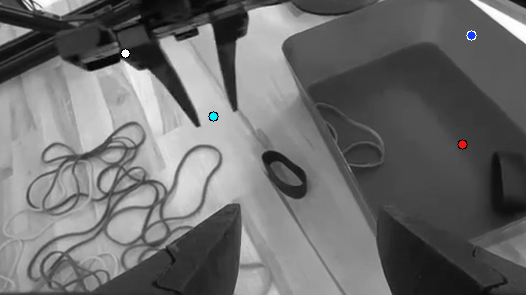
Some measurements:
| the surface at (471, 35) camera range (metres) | 0.337 |
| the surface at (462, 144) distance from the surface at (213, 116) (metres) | 0.265 |
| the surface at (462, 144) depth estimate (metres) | 0.314 |
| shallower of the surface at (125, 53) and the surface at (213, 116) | surface at (125, 53) |
